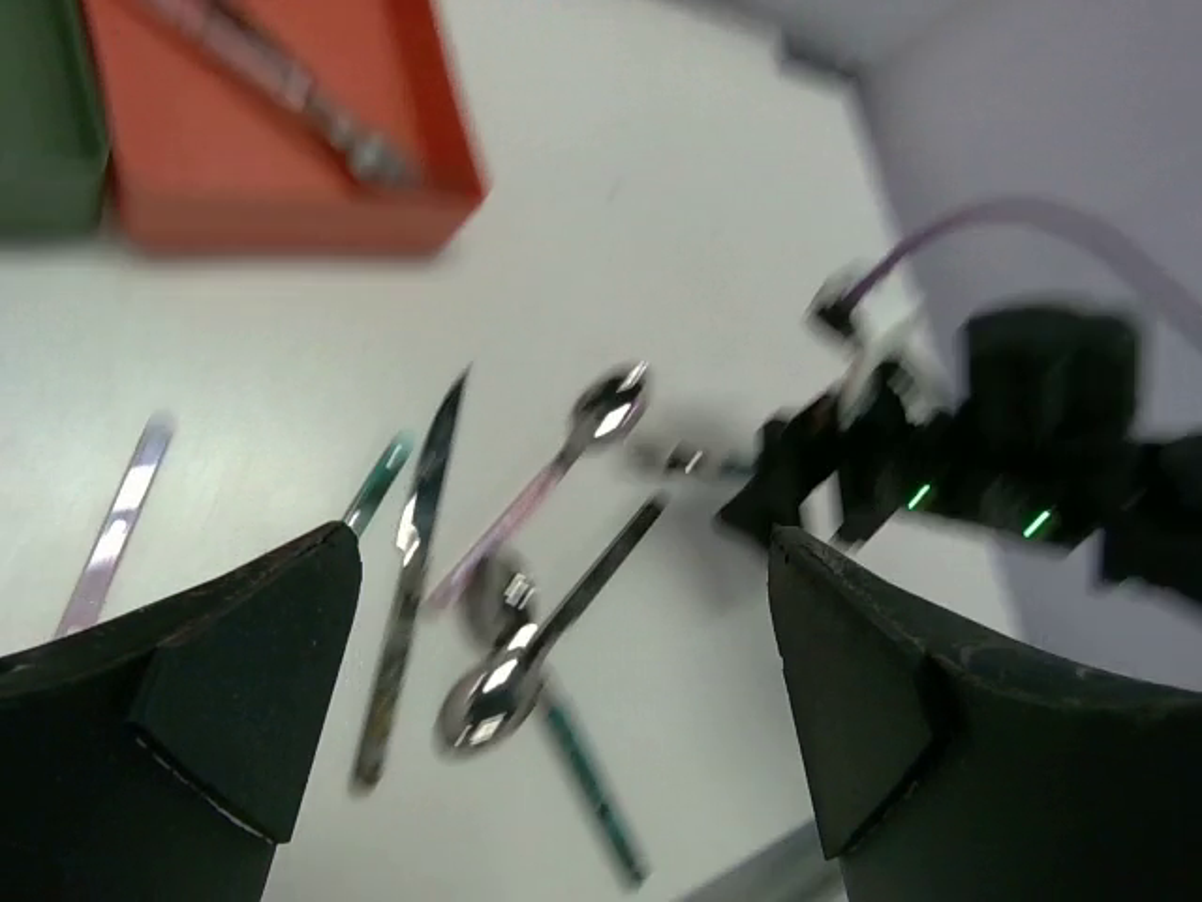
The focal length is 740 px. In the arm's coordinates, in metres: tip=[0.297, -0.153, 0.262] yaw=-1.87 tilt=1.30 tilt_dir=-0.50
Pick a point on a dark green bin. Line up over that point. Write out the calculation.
Dark green bin: pixel (51, 117)
Going straight down, the gripper lands at: (272, 644)
Error right in the image: about -0.137 m
Error up in the image: about 0.236 m
Image right, in the arm's axes = (cos(yaw), sin(yaw)) = (cos(-1.87), sin(-1.87)) = (-0.295, -0.956)
Image up, in the arm's axes = (-sin(yaw), cos(yaw)) = (0.956, -0.295)
Move = error right * image right + error up * image up = -0.137 * (-0.295, -0.956) + 0.236 * (0.956, -0.295) = (0.266, 0.061) m
New position = tip + move = (0.297, -0.153) + (0.266, 0.061) = (0.563, -0.092) m
Length of the move = sqrt(0.266^2 + 0.061^2) = 0.273 m
Lined up before the move (within 0.02 m)? 0.273 >= 0.02, so no
